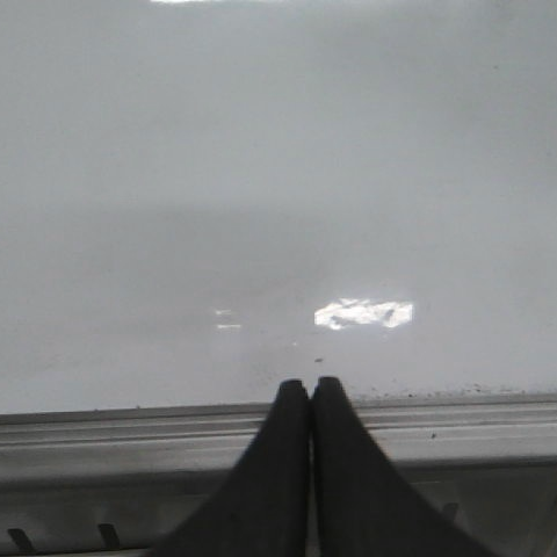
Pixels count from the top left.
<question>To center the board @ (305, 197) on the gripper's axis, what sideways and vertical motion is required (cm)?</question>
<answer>left by 0.1 cm / up by 2.7 cm</answer>
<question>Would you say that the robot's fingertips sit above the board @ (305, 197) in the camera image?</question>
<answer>no</answer>
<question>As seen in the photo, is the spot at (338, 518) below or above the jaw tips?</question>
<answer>below</answer>
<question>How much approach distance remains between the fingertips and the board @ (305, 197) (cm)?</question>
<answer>8.2 cm</answer>
